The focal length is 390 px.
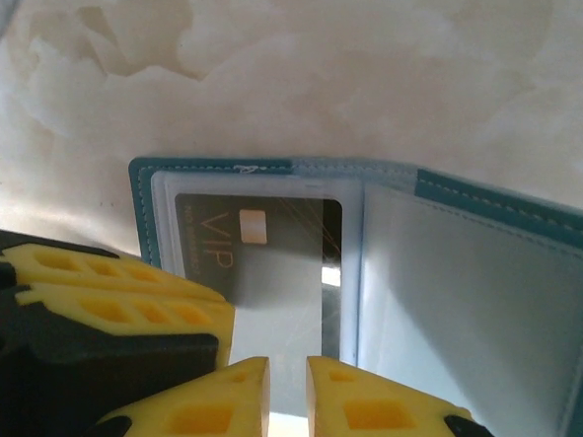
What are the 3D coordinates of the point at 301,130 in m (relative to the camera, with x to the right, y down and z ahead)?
(0.003, -0.027, 0.121)

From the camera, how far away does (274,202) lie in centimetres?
11.9

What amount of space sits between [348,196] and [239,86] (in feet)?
0.16

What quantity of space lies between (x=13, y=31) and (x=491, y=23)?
5.96 inches

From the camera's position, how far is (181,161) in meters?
0.13

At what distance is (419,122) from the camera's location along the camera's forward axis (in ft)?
0.37

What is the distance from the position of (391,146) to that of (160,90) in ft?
0.25

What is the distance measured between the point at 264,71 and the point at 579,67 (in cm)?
8.3

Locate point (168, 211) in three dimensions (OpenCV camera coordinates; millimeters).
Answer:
(-41, -2, 130)

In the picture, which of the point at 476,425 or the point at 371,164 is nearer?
the point at 476,425

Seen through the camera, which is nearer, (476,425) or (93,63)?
(476,425)

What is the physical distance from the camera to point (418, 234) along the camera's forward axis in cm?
10.6

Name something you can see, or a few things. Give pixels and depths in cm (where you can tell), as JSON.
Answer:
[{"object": "open card holder", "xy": [483, 283]}, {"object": "dark credit card", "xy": [255, 254], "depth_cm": 12.6}]

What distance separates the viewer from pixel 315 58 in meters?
0.11

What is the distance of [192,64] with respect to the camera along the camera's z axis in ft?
0.40

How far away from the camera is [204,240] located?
0.423 feet

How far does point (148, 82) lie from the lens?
0.417 feet

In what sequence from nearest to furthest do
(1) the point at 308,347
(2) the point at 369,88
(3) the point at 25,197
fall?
(2) the point at 369,88
(1) the point at 308,347
(3) the point at 25,197
